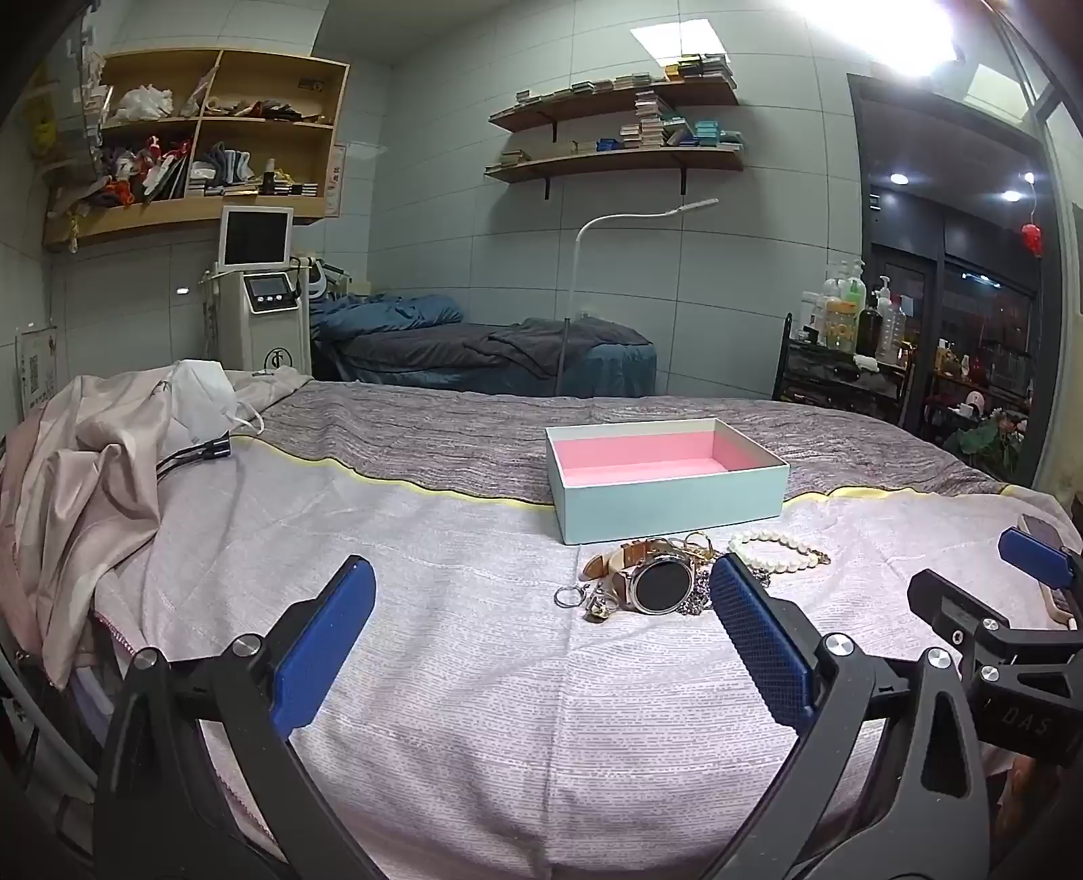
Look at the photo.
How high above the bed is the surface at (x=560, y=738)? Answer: roughly 0 millimeters
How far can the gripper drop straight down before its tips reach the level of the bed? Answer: roughly 102 millimeters
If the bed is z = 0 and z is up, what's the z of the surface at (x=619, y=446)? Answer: roughly 29 millimeters
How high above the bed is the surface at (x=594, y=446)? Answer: roughly 28 millimeters
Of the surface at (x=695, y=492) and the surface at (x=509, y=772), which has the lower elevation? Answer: the surface at (x=509, y=772)
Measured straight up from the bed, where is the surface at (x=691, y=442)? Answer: roughly 38 millimeters
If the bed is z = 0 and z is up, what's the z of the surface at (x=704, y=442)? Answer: roughly 38 millimeters
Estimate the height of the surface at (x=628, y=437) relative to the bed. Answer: roughly 39 millimeters
